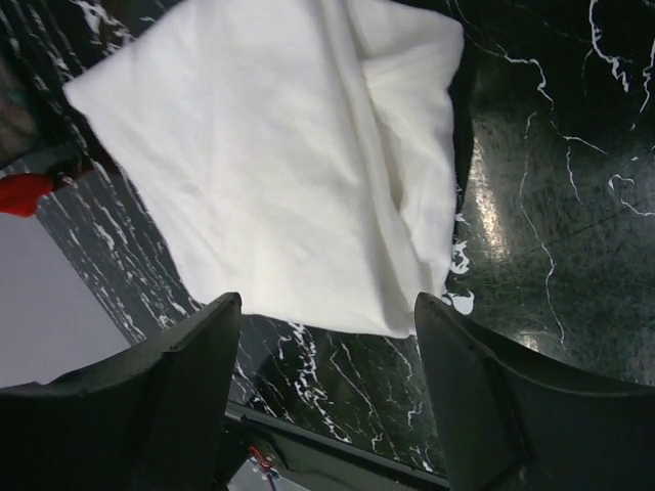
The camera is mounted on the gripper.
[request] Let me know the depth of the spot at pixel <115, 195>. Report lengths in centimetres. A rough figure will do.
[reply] 45 centimetres
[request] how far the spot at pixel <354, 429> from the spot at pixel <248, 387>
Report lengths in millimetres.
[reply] 176 millimetres
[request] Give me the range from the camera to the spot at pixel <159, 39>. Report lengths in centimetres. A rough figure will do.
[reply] 24 centimetres
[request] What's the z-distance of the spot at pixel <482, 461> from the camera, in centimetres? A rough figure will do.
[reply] 8 centimetres
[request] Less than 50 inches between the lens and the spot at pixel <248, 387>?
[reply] yes
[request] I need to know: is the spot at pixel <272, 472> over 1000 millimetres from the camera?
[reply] no
